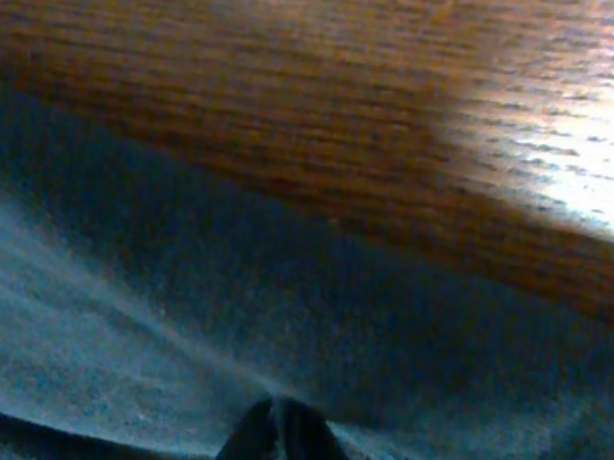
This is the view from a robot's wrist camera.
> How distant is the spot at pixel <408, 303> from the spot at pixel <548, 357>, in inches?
0.8 in
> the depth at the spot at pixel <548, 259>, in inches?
2.7 in
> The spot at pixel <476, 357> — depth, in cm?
7.2 cm
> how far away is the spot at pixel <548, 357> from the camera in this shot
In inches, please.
2.8 in
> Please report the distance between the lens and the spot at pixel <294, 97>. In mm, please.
63 mm
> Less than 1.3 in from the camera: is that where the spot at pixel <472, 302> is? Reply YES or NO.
NO
